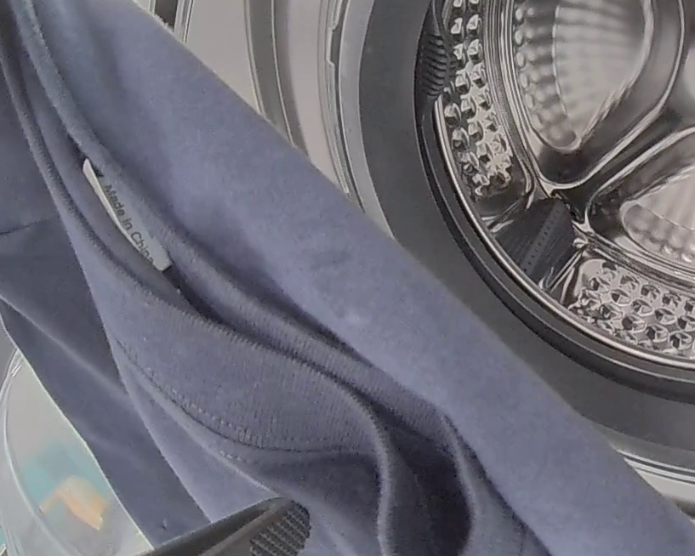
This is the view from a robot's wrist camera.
### Can you tell if the surface at (693, 417) is closer to the camera than the surface at (694, 206)?
Yes

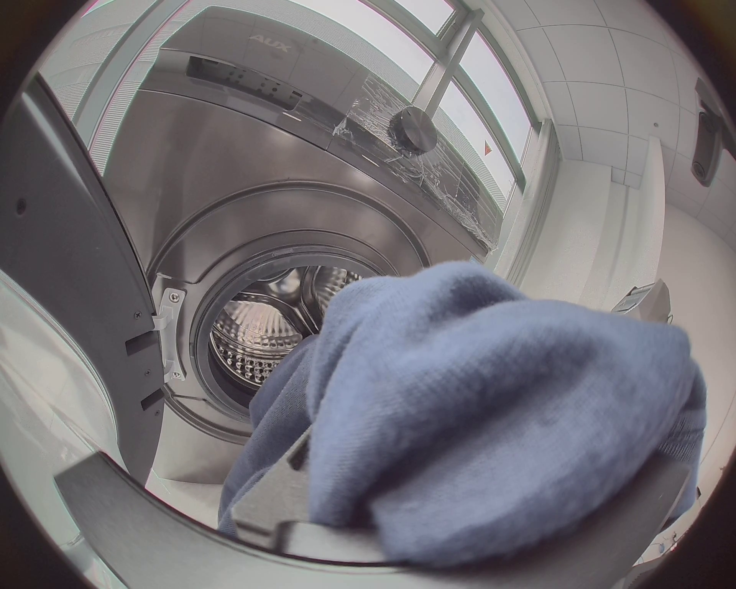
### Can you tell if the surface at (247, 175) is closer to the camera than the surface at (226, 366)?
Yes

